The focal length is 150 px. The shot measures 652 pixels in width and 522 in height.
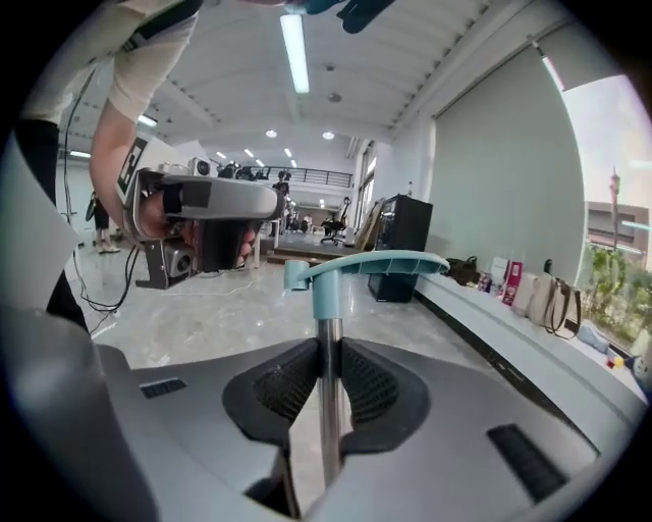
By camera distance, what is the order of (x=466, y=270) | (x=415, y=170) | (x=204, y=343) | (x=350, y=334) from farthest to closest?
(x=415, y=170) → (x=466, y=270) → (x=350, y=334) → (x=204, y=343)

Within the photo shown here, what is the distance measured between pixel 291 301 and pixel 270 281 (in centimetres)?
48.8

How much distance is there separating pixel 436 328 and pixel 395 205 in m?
1.161

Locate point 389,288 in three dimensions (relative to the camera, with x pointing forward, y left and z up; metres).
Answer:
(1.503, -0.611, -0.265)

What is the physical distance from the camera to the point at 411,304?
5.016 ft

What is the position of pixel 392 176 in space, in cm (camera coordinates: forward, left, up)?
(265.5, -122.3, 165.5)

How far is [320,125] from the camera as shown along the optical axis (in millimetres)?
2497

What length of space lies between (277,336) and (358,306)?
787 millimetres

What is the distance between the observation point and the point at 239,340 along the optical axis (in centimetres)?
74.9

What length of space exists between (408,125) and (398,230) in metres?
2.264

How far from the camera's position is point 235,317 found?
3.060ft

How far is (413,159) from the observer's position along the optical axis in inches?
76.02

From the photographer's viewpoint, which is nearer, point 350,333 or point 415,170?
point 350,333

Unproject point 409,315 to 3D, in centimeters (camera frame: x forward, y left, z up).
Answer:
(129.6, -73.3, -49.5)

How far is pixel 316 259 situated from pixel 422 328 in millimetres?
1914

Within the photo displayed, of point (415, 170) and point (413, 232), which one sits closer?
point (413, 232)

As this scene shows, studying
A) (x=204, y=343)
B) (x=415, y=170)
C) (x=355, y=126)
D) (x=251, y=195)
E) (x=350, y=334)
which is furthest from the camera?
(x=355, y=126)

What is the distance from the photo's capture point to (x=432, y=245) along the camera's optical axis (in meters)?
1.708

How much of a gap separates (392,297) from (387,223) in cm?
76.4

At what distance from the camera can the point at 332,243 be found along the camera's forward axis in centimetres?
403.9

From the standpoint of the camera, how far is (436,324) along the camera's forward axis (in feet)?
3.781

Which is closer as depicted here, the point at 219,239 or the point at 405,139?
the point at 219,239

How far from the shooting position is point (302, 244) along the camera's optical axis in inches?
132.67
